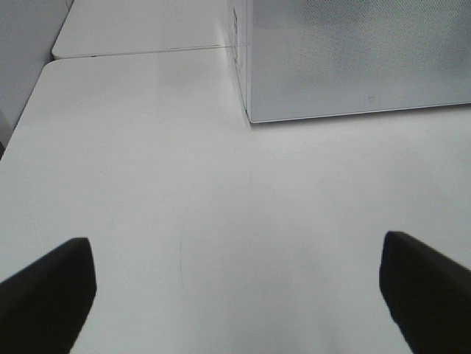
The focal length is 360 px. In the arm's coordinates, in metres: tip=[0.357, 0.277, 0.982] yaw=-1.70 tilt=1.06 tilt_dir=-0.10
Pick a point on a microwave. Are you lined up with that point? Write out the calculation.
Microwave: at (311, 58)
Spot straight below the gripper: below the picture
Gap right in the picture ≈ 0.096 m
Gap up in the picture ≈ 0.350 m
Picture right, in the arm's axes = (cos(yaw), sin(yaw)) = (cos(-1.70), sin(-1.70)) = (-0.129, -0.992)
Picture up, in the arm's axes = (-sin(yaw), cos(yaw)) = (0.992, -0.129)
Move = gap right × picture right + gap up × picture up = 0.096 × (-0.129, -0.992) + 0.350 × (0.992, -0.129) = (0.335, -0.140) m
New position = tip + move = (0.357, 0.277) + (0.335, -0.140) = (0.692, 0.137) m
Length of the move = √(0.335² + (-0.140)²) = 0.363 m
Lined up (within 0.02 m)? 0.363 ≥ 0.02, so no
